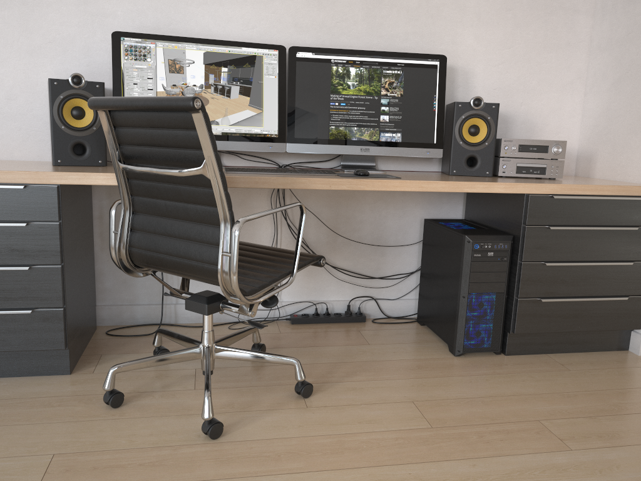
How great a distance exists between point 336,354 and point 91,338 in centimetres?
107

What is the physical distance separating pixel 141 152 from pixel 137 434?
0.86 m

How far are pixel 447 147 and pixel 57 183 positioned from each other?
5.47 ft

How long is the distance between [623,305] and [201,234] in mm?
1859

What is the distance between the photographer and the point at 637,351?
2470 mm

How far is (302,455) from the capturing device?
160 centimetres

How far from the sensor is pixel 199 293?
75.2 inches

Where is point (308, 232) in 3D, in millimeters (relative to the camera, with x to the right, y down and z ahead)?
(-59, -38, 2696)

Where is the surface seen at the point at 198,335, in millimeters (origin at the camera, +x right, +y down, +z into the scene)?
(-551, 427, 2501)

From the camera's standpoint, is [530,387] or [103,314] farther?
[103,314]

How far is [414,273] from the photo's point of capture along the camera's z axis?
9.34ft

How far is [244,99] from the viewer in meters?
2.39

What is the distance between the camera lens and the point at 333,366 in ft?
7.28

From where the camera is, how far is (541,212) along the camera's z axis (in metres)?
2.26

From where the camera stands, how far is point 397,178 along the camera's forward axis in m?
2.18

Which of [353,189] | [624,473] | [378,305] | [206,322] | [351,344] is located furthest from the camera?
[378,305]

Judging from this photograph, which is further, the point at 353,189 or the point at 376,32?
the point at 376,32

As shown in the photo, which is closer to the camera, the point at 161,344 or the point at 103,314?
the point at 161,344

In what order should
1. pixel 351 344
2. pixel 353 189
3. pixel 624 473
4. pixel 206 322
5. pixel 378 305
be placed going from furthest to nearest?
pixel 378 305
pixel 351 344
pixel 353 189
pixel 206 322
pixel 624 473

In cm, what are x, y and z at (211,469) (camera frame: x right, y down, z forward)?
(-30, 62, 151)

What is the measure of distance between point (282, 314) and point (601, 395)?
1422 mm

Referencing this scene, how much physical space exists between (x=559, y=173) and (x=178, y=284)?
1.83m

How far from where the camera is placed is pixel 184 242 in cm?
173
